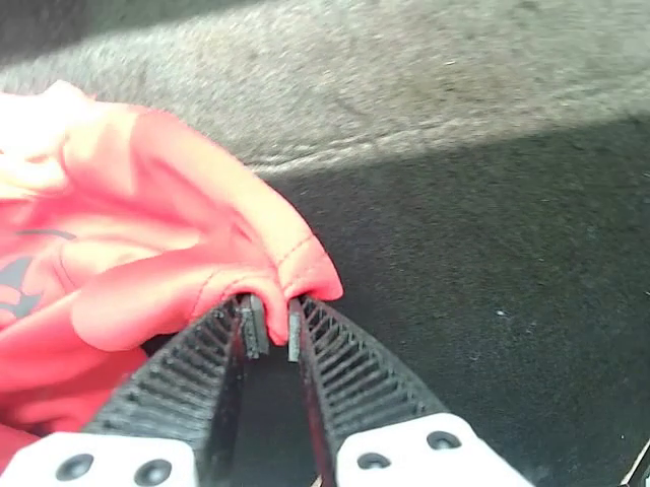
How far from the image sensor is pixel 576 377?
0.26 metres

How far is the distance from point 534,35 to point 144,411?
27.1 cm

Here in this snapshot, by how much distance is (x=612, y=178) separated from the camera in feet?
0.83

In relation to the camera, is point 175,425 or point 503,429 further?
point 503,429

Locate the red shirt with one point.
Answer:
[122,254]

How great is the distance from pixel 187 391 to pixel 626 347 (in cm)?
25.7

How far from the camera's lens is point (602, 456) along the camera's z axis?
0.26 meters

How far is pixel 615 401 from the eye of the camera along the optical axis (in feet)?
0.85

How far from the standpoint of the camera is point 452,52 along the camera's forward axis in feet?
0.86

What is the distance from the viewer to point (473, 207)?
26.4 centimetres

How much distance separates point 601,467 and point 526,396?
57mm

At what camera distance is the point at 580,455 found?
26.1cm

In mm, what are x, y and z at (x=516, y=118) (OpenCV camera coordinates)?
(108, -69, 259)

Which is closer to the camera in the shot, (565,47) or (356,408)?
(356,408)

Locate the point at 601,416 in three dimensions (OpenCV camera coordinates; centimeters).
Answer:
(15.6, 10.0, 25.9)

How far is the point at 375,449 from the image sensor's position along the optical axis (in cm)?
7.7

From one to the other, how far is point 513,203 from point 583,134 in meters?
0.05
